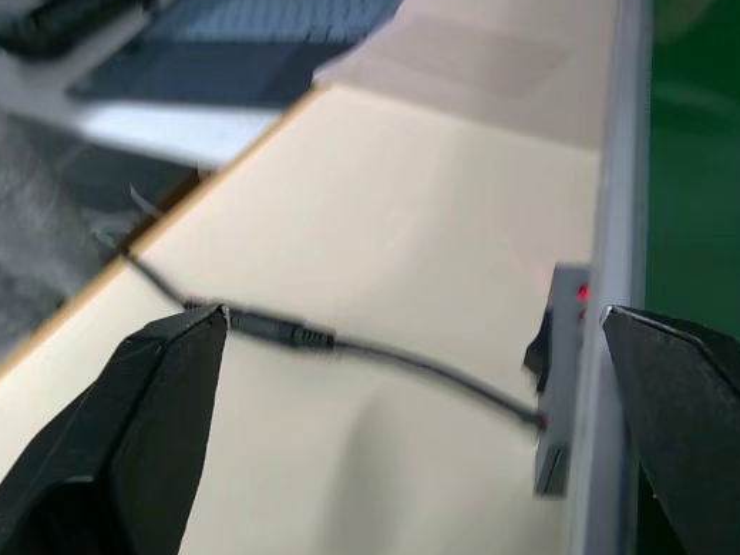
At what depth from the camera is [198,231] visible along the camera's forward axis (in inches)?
10.29

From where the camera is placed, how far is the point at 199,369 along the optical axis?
0.288 feet

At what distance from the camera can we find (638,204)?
130 millimetres

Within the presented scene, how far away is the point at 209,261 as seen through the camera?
9.74 inches

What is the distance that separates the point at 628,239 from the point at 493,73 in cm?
23.1

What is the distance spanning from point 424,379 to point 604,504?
0.105 metres

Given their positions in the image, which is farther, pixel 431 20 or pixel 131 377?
pixel 431 20

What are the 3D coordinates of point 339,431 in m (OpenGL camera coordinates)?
(-0.010, -0.052, -0.187)

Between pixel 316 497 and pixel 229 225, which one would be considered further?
pixel 229 225

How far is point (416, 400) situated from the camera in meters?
0.191

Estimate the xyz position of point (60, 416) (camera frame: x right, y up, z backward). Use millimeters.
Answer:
(-37, -16, -66)

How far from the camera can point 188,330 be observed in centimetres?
8.5

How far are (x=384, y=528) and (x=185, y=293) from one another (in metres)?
0.128

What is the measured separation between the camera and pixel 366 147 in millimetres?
295

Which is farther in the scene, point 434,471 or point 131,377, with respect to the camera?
point 434,471

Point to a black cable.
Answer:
(345, 346)

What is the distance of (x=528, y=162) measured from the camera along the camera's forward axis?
0.270 metres

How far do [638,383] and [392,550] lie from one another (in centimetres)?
10.1
